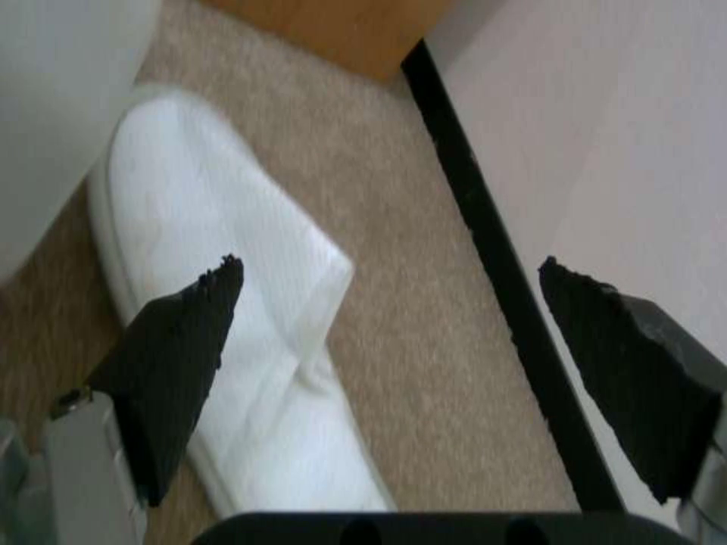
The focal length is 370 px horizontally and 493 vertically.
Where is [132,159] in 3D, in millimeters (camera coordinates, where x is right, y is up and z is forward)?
(-112, 42, 178)

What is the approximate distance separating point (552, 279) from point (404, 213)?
1.011 feet

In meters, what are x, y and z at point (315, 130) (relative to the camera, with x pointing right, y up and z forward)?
(-0.046, 0.103, 0.353)

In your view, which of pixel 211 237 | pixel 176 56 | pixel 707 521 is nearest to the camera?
pixel 707 521

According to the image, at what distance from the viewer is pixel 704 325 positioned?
39.8cm

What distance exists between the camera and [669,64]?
40.0 cm

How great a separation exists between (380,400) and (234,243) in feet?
0.484

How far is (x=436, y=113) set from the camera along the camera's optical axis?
557 mm

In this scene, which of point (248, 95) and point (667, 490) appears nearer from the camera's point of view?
point (667, 490)

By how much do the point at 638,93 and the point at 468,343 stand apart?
0.947 feet

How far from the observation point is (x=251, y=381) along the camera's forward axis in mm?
185

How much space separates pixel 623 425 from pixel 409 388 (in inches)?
9.06

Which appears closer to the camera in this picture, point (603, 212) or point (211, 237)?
point (211, 237)

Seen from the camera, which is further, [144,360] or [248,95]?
[248,95]

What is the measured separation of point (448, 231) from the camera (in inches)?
19.38

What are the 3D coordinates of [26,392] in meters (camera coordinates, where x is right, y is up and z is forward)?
(-0.128, -0.034, 0.140)

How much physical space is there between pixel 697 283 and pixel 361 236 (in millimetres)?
371

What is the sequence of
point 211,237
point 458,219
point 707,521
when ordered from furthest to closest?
1. point 458,219
2. point 211,237
3. point 707,521

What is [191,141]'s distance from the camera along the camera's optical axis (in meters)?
0.194

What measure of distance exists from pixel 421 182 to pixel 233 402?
1.194ft

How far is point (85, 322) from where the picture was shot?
0.528 ft

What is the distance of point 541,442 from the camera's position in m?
0.464

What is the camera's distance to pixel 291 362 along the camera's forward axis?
195 mm
